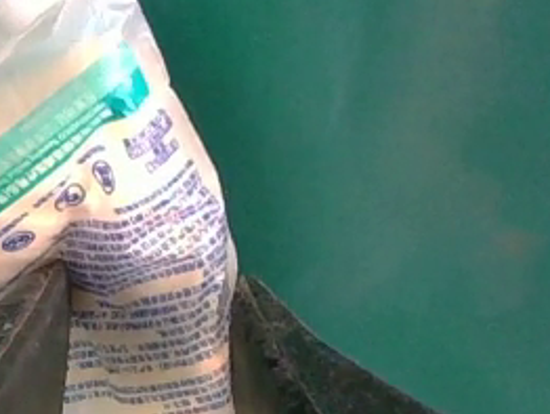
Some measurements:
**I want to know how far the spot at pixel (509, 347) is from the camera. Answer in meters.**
0.149 m

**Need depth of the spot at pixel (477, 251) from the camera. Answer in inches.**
5.6 in

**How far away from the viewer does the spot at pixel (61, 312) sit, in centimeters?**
13.8 cm

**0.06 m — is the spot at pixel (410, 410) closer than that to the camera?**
no

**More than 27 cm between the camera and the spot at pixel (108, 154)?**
no

